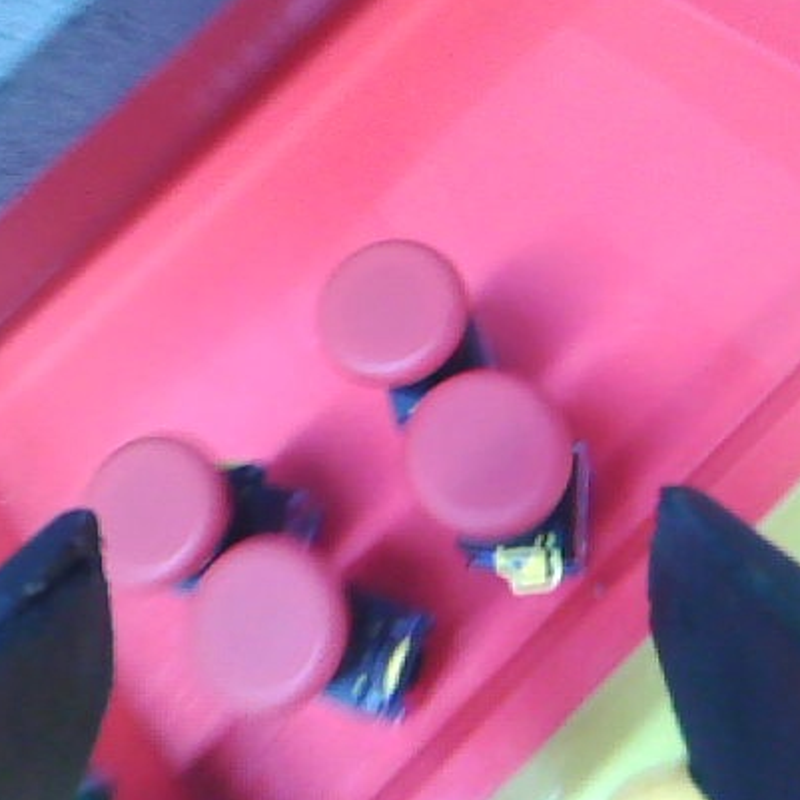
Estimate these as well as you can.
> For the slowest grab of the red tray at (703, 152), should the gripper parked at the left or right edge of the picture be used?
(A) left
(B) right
A
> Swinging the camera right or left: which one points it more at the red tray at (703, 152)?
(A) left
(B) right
B
